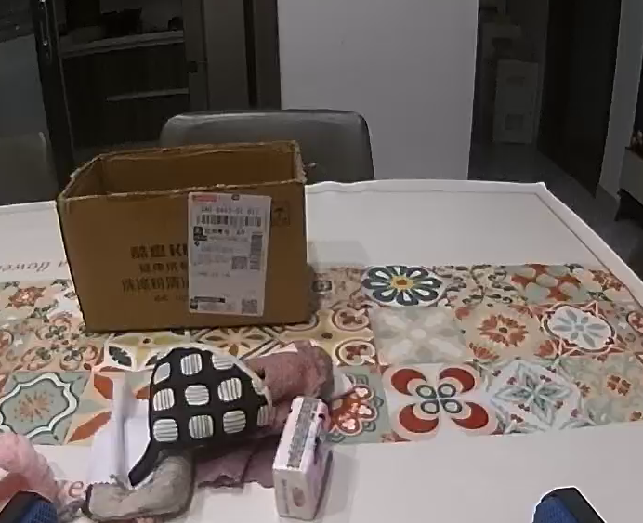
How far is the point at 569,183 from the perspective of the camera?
3.161 metres

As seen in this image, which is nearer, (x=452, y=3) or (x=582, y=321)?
(x=582, y=321)

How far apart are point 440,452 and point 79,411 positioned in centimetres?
31.0

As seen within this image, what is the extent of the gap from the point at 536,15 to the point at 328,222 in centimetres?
339.3

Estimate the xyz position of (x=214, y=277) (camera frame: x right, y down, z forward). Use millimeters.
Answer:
(-102, 14, 540)

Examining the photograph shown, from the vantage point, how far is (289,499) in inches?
14.01

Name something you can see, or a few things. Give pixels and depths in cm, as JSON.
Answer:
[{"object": "open cardboard box", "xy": [188, 261], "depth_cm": 52.9}, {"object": "small pink-and-white carton", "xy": [299, 472], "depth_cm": 34.2}, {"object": "mauve cloth", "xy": [299, 372], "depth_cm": 45.0}]

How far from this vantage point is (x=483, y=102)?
3655 millimetres

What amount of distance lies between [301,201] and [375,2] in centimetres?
126.8

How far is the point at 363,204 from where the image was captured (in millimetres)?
861

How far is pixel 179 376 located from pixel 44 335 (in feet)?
0.829

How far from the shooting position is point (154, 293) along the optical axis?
544mm

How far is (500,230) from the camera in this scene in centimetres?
78.5

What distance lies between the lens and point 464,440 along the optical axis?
43.2cm

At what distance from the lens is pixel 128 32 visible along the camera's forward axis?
11.831 feet

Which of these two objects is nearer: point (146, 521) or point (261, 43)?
point (146, 521)

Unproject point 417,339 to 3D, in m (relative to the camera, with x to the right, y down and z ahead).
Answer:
(0.095, 0.076, 0.554)

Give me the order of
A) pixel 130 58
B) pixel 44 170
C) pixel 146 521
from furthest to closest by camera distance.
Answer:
pixel 130 58 > pixel 44 170 > pixel 146 521
